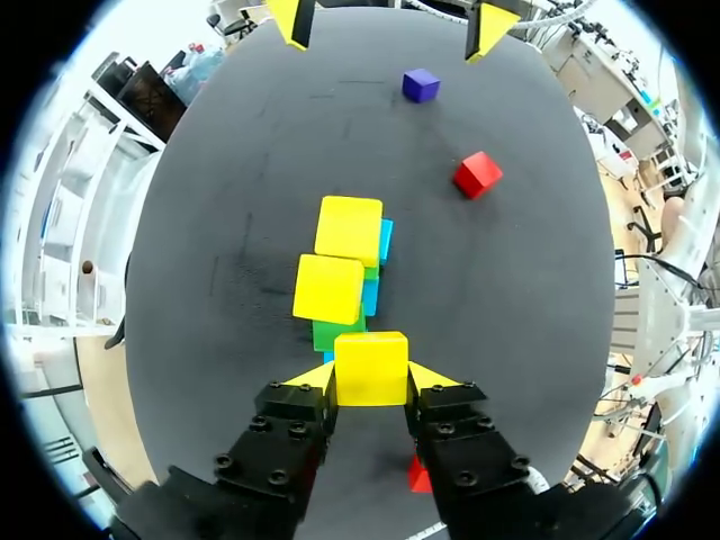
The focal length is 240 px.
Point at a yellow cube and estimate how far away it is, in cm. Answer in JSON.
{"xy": [370, 362], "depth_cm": 9.8}
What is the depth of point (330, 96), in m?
0.23
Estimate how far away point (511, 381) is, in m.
0.19
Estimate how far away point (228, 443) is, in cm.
18.0
